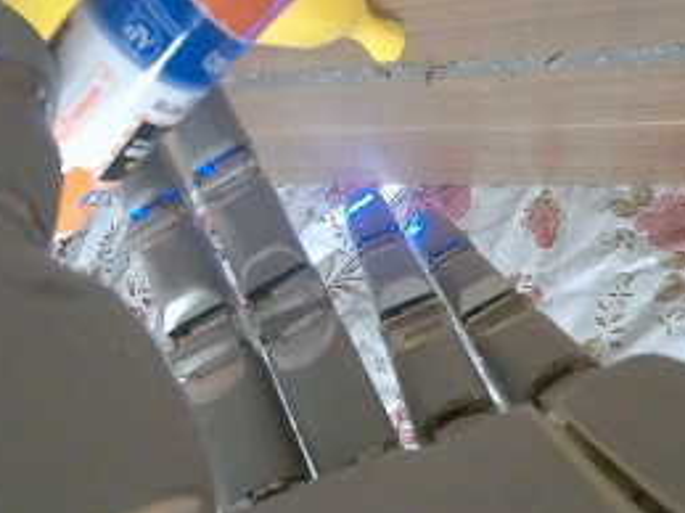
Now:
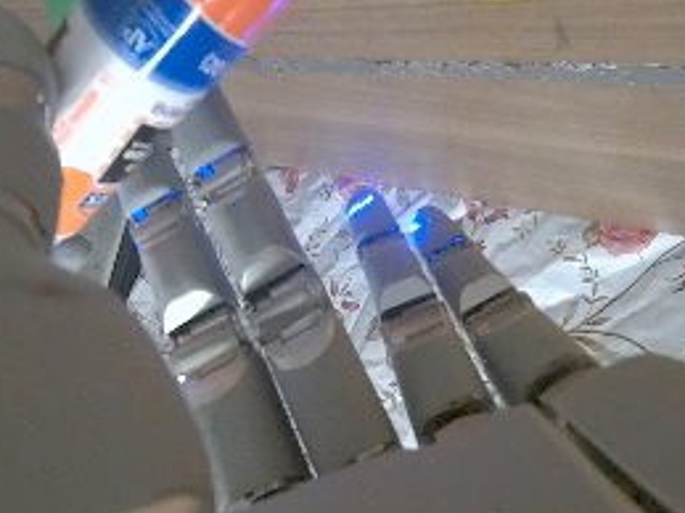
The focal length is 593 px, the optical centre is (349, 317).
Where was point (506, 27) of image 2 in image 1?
hidden
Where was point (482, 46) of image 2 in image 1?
hidden
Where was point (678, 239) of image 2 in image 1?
[397, 186]
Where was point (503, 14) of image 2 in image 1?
hidden
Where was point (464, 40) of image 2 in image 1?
hidden
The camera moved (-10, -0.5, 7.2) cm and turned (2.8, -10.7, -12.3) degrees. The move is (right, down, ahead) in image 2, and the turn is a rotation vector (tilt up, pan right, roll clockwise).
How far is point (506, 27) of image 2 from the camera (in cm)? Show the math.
In image 1: hidden, so can't triangulate
Estimated depth ≈ 27.2 cm
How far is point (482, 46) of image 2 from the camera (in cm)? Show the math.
In image 1: hidden, so can't triangulate
Estimated depth ≈ 29.3 cm
